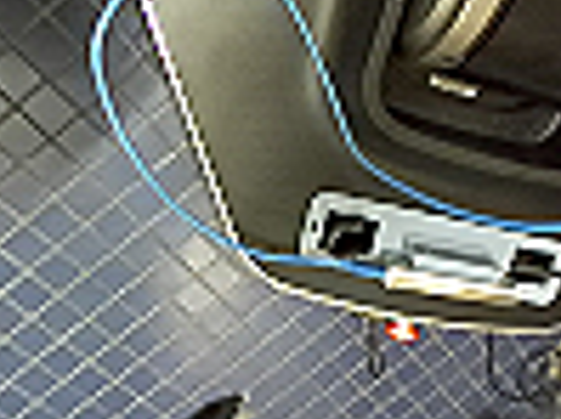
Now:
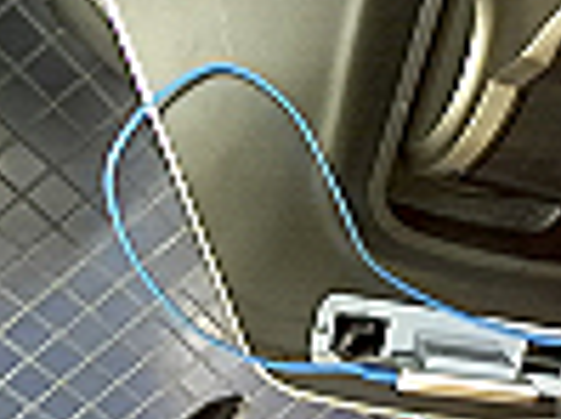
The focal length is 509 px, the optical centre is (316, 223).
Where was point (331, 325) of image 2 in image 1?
[320, 223]
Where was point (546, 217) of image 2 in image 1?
[547, 126]
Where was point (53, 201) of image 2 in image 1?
[48, 115]
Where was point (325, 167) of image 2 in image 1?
[320, 61]
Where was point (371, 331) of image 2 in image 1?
[359, 230]
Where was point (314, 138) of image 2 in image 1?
[308, 30]
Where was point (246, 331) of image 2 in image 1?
[235, 220]
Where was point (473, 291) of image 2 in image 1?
[465, 193]
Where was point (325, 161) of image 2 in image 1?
[319, 55]
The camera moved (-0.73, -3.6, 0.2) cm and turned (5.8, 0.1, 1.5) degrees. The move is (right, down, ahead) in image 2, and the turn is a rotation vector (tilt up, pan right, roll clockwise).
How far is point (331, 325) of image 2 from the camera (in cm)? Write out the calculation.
Match in image 1: (320, 223)
Lens distortion: small
Corrected for the turn = (320, 223) rotated by (-5.8, -0.1, -1.5) degrees = (320, 275)
Shift in y = 275 - 325 = -50 px
Pixels from centre = 275 - 223 = 52 px
Depth = (focal length * move down - pixels from centre * move ahead) / shift = (509 * (-3.6) - 52 * 0.2) / (-50) = (-1832.4 - 10.4) / (-50) = -1842.8 / (-50) = 36.9 cm
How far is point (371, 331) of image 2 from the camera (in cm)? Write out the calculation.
Match in image 1: (359, 230)
Lens distortion: small
Corrected for the turn = (359, 230) rotated by (-5.8, -0.1, -1.5) degrees = (359, 281)
Shift in y = 281 - 331 = -50 px
Pixels from centre = 281 - 223 = 58 px
Depth = (focal length * move down - pixels from centre * move ahead) / shift = (509 * (-3.6) - 58 * 0.2) / (-50) = (-1832.4 - 11.6) / (-50) = -1844 / (-50) = 36.9 cm
